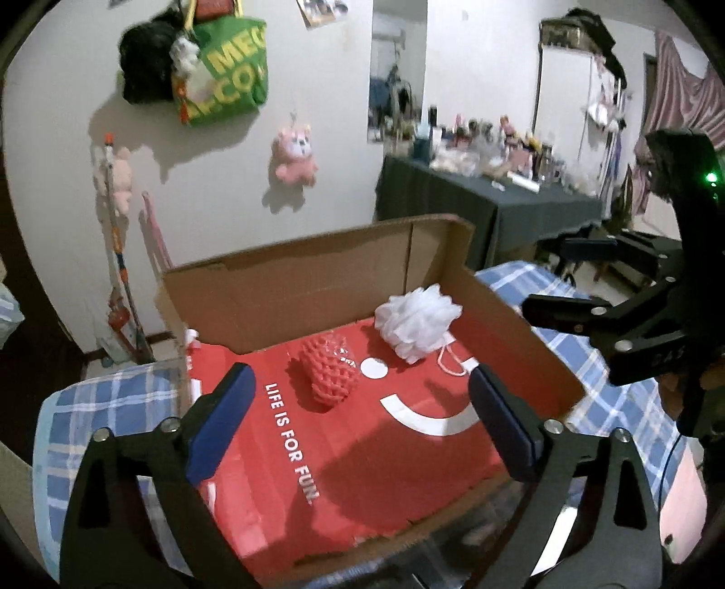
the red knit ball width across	4.7 cm
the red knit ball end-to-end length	6.9 cm
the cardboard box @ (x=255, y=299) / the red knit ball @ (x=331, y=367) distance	10.9 cm
